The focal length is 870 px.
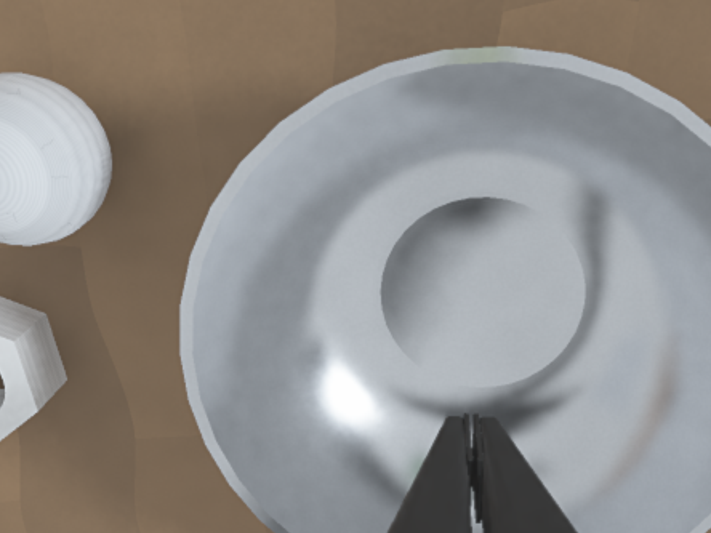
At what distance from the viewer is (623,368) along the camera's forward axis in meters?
0.241

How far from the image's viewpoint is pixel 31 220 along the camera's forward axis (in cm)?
21.5

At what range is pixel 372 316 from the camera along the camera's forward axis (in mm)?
250

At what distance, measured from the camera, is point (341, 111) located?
19.7cm

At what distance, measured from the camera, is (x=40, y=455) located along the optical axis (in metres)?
0.285

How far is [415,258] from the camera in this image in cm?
24.3

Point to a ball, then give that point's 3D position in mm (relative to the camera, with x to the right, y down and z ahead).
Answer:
[18, 159], at (-77, -24, 208)

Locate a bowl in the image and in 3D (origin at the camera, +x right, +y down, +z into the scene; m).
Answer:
[497, 300], at (0.040, 0.010, 0.244)

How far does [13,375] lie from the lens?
252 millimetres

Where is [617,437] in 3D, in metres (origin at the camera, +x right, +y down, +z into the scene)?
(0.074, 0.049, 0.239)

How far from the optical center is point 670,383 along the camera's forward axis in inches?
9.07
